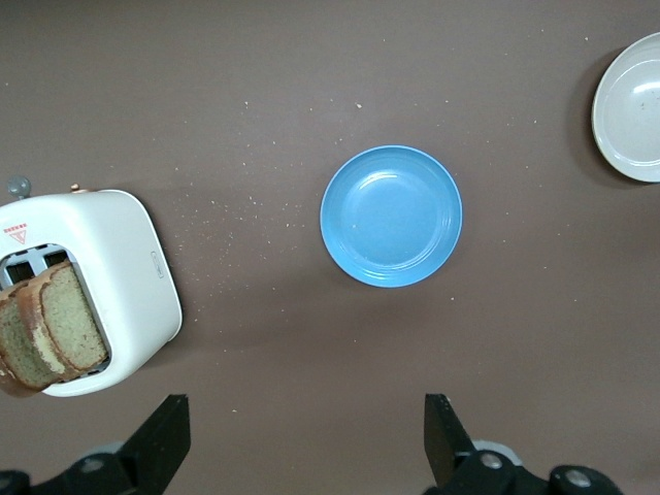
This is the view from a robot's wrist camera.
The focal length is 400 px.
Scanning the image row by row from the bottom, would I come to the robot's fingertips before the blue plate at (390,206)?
Yes.
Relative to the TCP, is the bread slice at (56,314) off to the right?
no
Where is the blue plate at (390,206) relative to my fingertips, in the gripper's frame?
You'd move 0.090 m right, 0.091 m up and 0.413 m forward.
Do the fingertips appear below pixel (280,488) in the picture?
No.
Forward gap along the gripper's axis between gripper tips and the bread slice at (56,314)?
Around 0.210 m forward.
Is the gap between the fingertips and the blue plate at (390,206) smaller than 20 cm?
no
